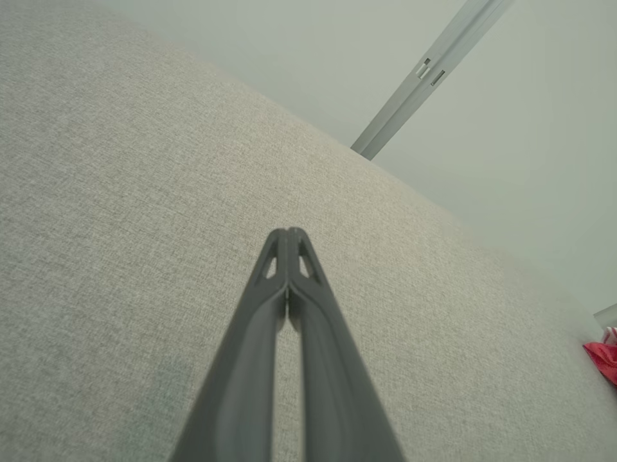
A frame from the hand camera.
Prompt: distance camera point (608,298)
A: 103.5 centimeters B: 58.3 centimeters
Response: A: 103.5 centimeters

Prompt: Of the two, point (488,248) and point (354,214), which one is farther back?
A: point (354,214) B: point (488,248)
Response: B: point (488,248)

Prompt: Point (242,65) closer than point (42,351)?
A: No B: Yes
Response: A: No

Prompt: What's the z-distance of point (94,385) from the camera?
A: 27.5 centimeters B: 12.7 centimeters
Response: B: 12.7 centimeters

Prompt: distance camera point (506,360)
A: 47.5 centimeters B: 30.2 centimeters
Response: B: 30.2 centimeters

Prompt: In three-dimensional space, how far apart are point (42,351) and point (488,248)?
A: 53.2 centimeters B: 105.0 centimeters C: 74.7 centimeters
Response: A: 53.2 centimeters

